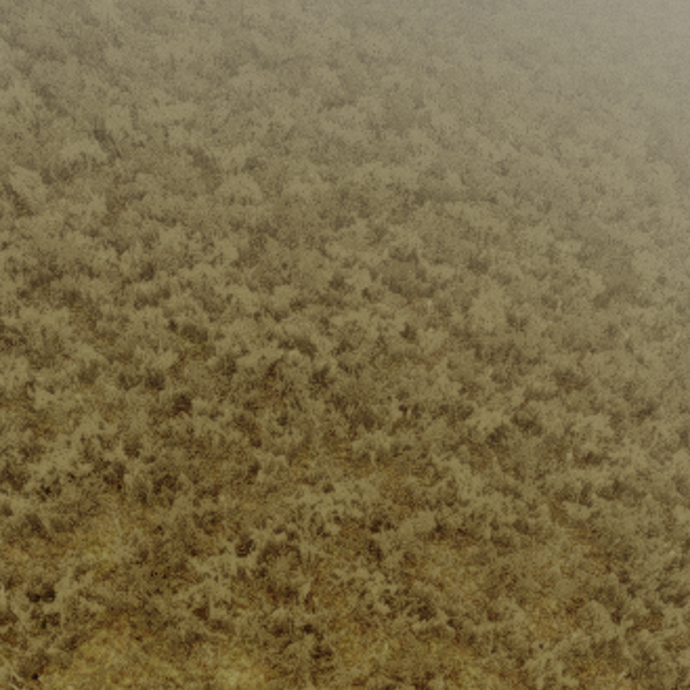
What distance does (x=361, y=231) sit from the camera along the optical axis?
421 inches

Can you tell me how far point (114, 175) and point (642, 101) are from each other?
14.4 meters

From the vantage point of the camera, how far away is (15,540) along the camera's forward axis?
22.2ft

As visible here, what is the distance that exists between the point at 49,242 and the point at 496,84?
38.3 ft

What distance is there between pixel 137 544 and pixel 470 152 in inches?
416

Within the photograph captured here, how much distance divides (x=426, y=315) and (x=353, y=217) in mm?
2521

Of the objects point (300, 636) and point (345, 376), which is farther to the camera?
point (345, 376)

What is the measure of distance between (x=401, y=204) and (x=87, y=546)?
8040 millimetres

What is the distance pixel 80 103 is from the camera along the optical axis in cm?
1193

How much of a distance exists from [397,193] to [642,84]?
1030 centimetres

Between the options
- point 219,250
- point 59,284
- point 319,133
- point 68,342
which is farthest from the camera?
point 319,133

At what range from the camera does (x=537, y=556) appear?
7.21m

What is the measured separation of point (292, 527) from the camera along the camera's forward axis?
6903 mm

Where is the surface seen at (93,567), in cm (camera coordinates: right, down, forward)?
(-234, 215, 662)

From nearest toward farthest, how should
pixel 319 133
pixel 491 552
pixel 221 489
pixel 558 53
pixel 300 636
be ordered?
pixel 300 636 → pixel 491 552 → pixel 221 489 → pixel 319 133 → pixel 558 53

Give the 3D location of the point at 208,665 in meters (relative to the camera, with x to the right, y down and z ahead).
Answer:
(-1.24, 2.95, 6.03)

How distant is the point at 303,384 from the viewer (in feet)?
27.3

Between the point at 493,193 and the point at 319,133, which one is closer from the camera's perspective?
the point at 493,193

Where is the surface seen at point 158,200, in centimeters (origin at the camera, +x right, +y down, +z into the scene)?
(-254, -194, 1086)

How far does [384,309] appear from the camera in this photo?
9.96 metres

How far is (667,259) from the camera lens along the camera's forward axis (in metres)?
12.7

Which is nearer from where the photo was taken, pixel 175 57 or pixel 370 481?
pixel 370 481

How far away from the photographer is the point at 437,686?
5761 mm
